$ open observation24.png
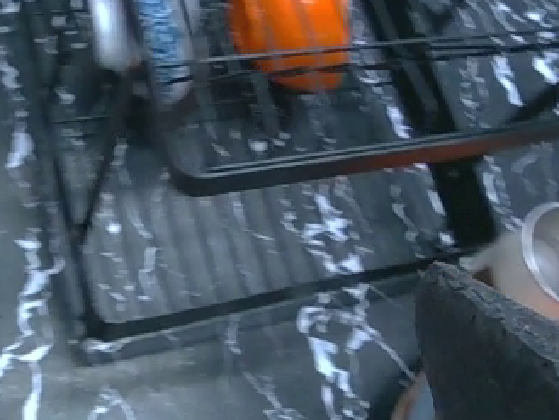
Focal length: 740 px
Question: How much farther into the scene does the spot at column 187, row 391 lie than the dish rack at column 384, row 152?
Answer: 17.5 centimetres

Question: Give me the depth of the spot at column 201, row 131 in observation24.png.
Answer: 54.4 centimetres

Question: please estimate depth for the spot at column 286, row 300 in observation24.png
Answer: 50.2 centimetres

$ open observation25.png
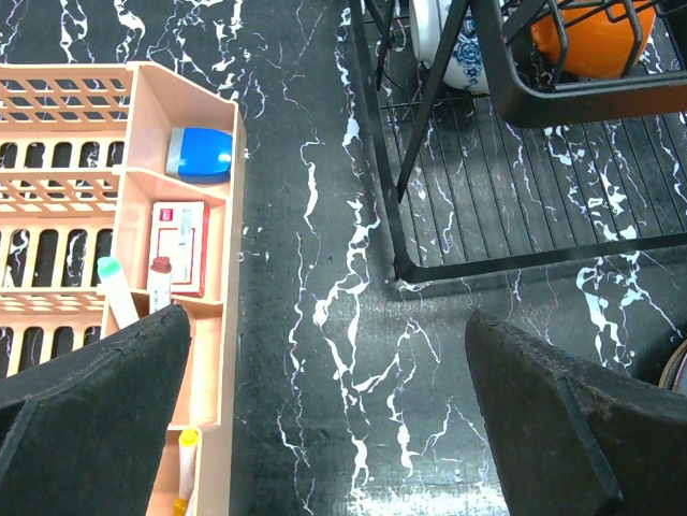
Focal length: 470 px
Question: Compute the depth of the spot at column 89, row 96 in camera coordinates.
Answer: 34.8 centimetres

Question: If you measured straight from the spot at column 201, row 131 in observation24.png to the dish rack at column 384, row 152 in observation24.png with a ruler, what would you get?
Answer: 27.3 centimetres

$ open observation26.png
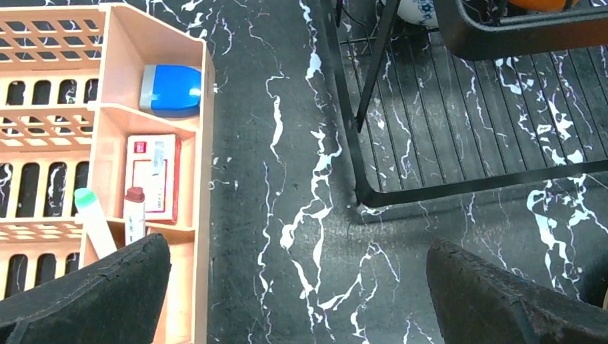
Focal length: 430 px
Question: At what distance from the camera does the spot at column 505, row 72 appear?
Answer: 40.9 centimetres

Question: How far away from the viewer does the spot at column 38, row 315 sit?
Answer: 7.7 centimetres

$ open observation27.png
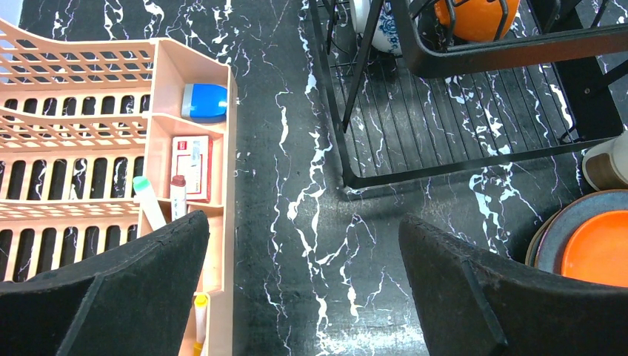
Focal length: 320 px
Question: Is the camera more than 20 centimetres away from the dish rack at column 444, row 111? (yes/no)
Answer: Yes

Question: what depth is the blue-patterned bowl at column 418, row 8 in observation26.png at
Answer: 35.4 centimetres

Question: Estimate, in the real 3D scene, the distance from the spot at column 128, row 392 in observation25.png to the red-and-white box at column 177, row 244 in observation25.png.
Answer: 24.3 centimetres

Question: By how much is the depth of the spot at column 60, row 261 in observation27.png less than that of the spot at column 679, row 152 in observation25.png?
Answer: 6.7 centimetres

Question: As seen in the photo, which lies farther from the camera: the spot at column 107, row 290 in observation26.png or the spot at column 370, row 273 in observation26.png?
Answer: The spot at column 370, row 273 in observation26.png

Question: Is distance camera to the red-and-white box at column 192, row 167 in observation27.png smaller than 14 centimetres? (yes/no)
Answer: No

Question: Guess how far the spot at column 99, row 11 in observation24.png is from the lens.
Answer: 45.5 centimetres

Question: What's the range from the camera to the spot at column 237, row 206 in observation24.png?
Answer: 53.0 centimetres

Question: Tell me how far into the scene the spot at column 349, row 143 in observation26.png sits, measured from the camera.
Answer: 35.7 centimetres

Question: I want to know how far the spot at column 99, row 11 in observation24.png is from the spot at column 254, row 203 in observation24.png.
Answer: 17.4 centimetres

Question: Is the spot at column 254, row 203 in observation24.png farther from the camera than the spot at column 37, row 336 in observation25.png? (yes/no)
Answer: Yes

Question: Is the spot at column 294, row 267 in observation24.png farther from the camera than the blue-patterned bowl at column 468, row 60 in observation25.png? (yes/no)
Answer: Yes

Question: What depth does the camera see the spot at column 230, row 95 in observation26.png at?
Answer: 40.1 centimetres

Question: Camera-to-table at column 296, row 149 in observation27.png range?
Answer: 38.2 centimetres

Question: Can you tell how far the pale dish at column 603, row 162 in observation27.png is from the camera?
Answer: 34.7 centimetres

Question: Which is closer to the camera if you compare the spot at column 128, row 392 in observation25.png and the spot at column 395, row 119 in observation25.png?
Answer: The spot at column 128, row 392 in observation25.png

